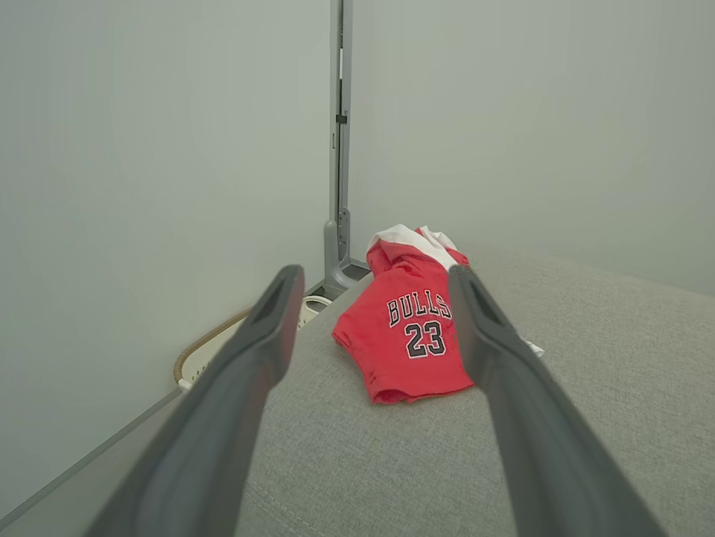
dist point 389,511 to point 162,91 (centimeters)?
Approximately 55.6 centimetres
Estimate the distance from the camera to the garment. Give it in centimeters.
Approximately 33.5 centimetres
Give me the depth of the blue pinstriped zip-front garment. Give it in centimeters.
I can't tell, because I don't see any blue pinstriped zip-front garment.
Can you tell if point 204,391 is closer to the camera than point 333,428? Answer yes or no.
Yes
